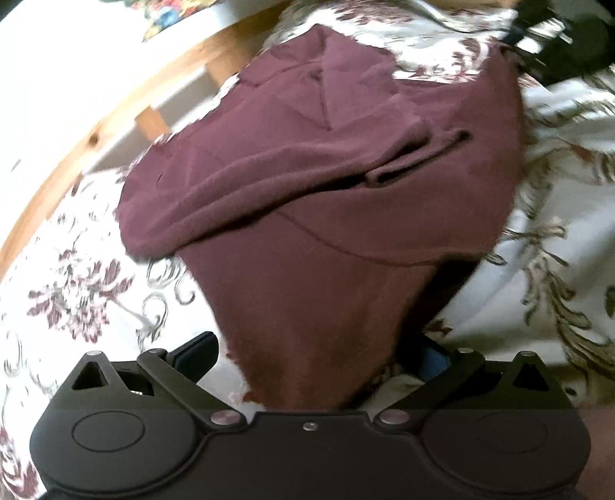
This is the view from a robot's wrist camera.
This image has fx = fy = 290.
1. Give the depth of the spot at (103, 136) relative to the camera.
It's 391mm away.
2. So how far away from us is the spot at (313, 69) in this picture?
353mm.
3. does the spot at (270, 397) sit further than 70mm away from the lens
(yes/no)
yes
